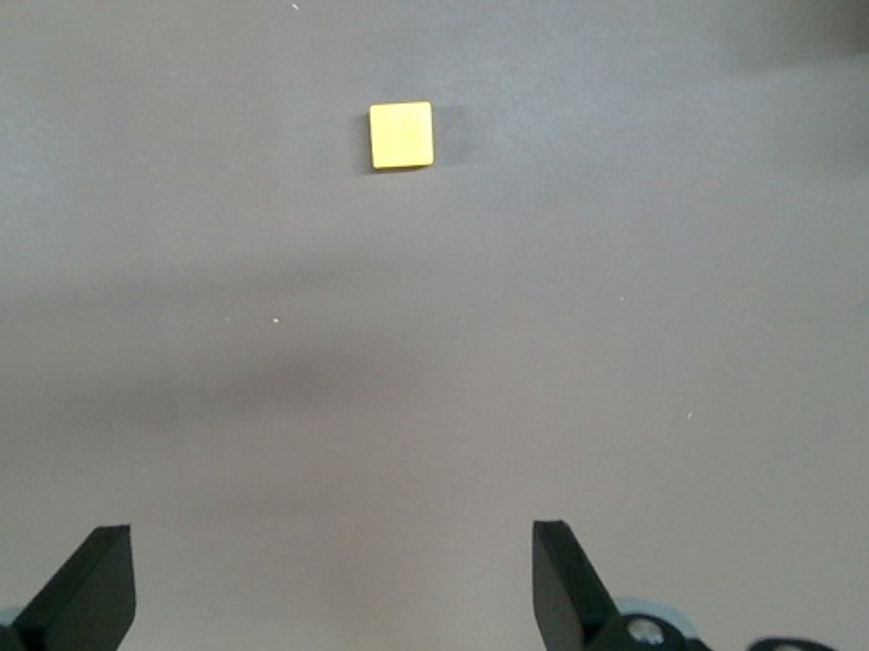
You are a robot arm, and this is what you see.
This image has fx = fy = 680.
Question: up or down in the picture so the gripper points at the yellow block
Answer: up

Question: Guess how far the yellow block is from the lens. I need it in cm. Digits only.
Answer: 54.8

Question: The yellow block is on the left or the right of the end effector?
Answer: right

